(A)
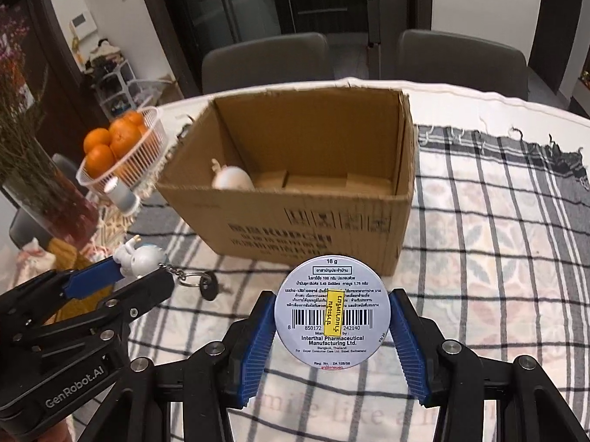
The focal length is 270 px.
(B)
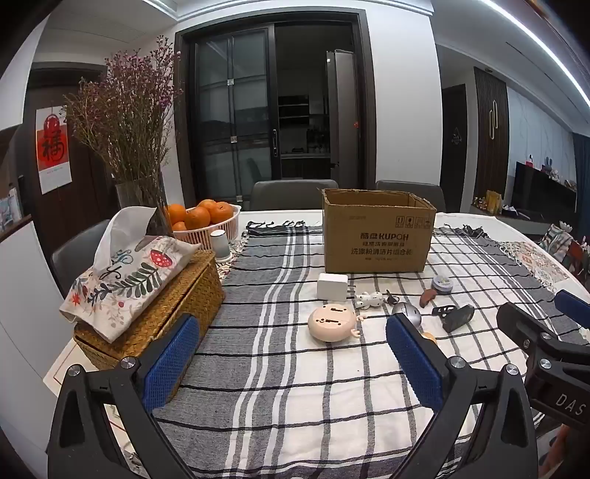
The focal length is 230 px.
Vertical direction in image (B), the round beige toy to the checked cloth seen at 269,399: down.
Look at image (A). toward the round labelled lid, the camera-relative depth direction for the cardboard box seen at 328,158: closer
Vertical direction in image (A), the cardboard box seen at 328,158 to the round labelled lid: down.
